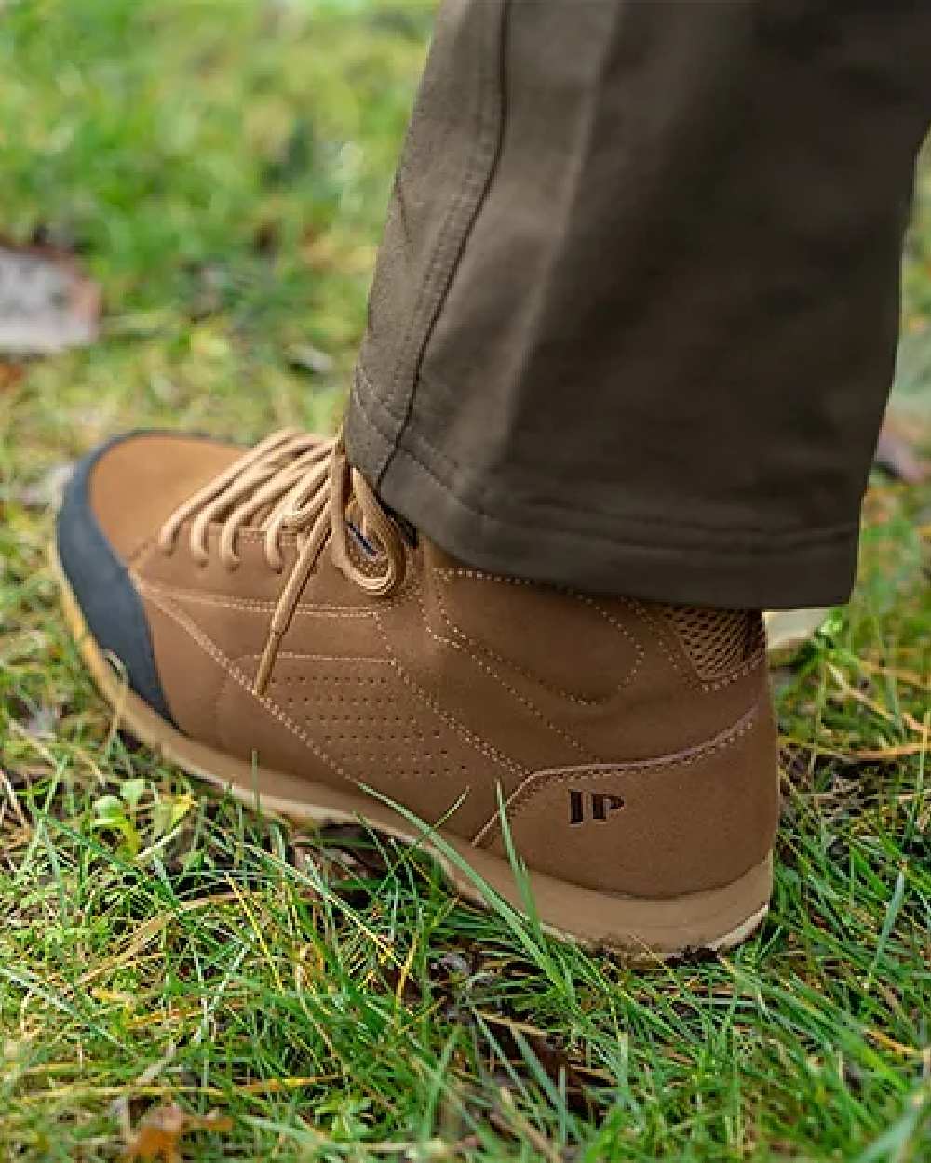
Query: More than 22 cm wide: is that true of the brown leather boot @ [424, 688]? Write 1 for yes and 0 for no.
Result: 0
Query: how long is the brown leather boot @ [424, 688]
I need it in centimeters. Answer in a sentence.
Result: The overall length of the brown leather boot @ [424, 688] works out to 26.3 cm.
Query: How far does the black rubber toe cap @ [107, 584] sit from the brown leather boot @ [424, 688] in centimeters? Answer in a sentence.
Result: In the real scene, the brown leather boot @ [424, 688] and the black rubber toe cap @ [107, 584] are separated by 16.9 cm, point to point.
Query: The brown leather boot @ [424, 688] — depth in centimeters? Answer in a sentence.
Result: As far as I can tell, the brown leather boot @ [424, 688] is 74.4 cm from the camera.
